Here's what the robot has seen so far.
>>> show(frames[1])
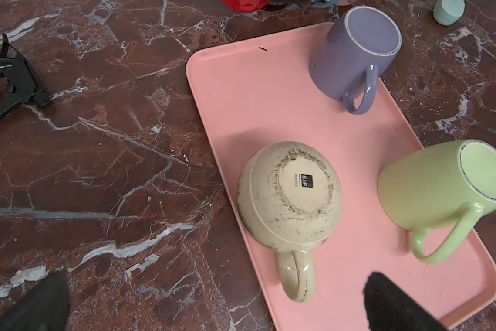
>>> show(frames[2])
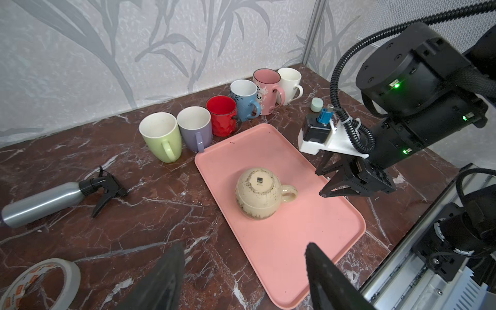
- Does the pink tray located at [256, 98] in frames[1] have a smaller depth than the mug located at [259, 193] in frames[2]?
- No
